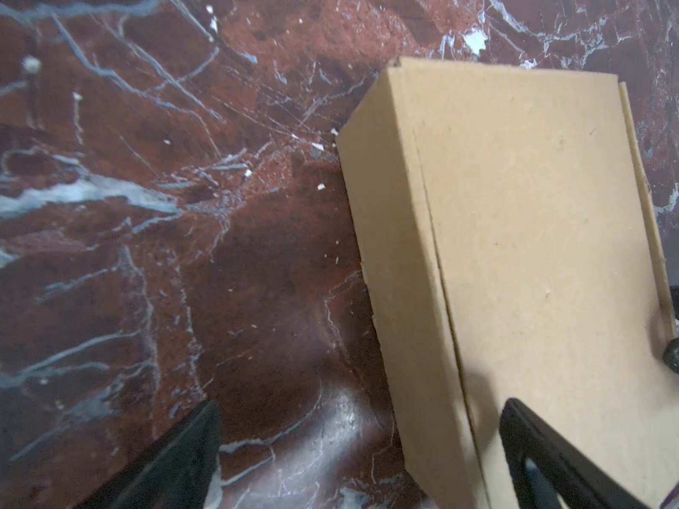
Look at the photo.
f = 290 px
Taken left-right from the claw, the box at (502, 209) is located 5.4 centimeters to the right.
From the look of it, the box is 10.7 centimeters from the camera.
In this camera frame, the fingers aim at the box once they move up.
